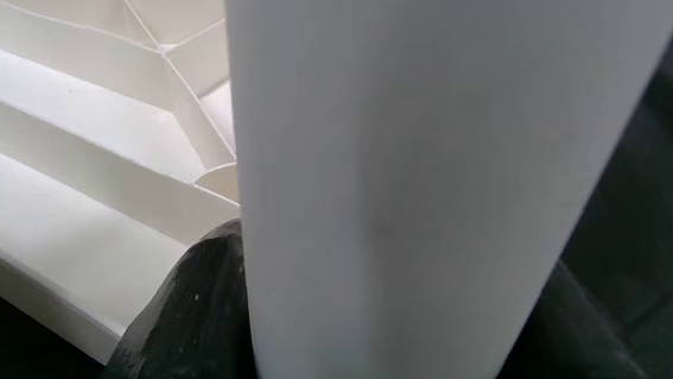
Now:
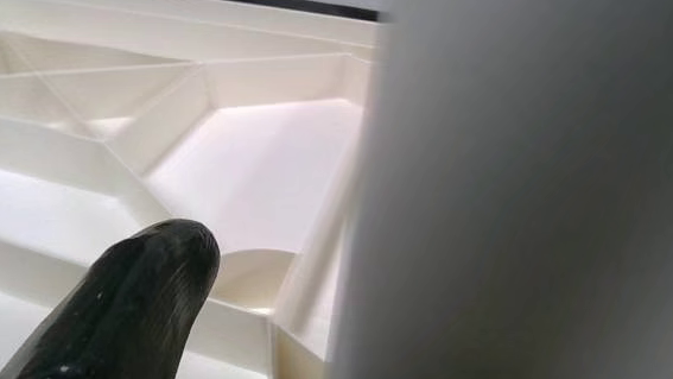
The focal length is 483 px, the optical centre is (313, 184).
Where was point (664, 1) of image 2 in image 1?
out of view
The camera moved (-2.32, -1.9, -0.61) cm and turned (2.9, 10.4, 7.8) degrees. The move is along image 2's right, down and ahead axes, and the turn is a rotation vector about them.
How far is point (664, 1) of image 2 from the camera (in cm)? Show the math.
In image 1: out of view, so can't triangulate
Depth by eye ≈ 5.2 cm
